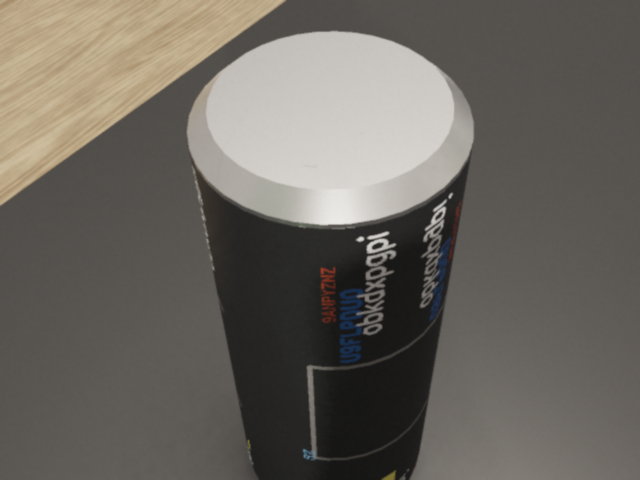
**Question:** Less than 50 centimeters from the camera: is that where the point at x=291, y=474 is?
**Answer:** yep

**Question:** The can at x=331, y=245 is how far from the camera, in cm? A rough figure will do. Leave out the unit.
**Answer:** 13

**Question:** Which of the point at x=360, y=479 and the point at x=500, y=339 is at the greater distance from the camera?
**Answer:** point at x=500, y=339

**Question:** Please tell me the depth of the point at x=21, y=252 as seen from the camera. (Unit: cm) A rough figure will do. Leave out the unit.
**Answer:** 29

